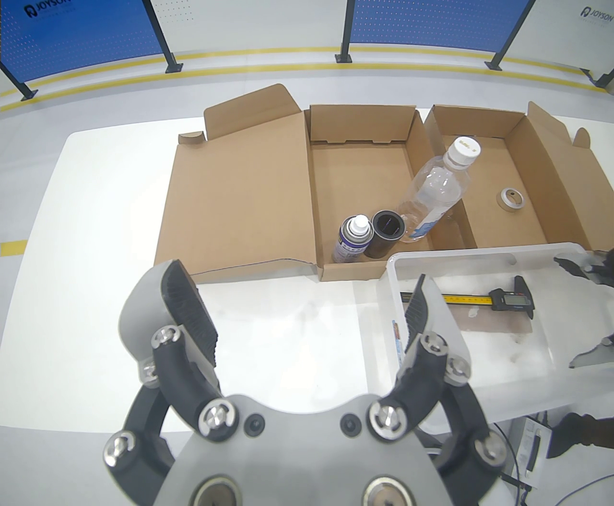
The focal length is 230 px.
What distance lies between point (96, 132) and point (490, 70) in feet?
10.002

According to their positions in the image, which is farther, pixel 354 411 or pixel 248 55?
pixel 248 55

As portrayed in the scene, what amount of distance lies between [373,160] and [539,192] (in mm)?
328

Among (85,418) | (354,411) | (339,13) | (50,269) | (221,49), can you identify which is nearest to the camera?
(354,411)

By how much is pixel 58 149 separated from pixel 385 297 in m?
2.470

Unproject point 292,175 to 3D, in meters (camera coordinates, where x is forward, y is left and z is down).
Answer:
(0.375, 0.016, -0.144)

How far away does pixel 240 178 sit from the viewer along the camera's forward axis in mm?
402

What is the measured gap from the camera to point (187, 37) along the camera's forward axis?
5.813 feet

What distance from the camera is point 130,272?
37.6 centimetres

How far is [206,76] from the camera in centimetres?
186.9

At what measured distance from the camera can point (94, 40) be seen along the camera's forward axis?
64.63 inches

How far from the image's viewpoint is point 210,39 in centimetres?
180.5

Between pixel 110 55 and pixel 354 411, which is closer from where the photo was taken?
pixel 354 411

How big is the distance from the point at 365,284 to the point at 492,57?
3105 mm

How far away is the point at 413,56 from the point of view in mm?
1952

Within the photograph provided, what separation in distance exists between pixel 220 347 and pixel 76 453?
25.9 centimetres

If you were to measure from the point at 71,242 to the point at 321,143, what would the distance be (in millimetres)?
514

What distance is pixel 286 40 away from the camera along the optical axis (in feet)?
6.123

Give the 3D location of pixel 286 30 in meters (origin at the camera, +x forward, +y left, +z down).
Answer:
(1.798, 0.137, -1.940)

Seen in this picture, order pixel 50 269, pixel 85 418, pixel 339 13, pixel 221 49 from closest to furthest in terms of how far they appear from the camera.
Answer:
pixel 85 418, pixel 50 269, pixel 339 13, pixel 221 49

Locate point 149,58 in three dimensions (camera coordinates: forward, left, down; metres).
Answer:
(1.864, 1.346, -1.807)

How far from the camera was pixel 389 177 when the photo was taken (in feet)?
1.460
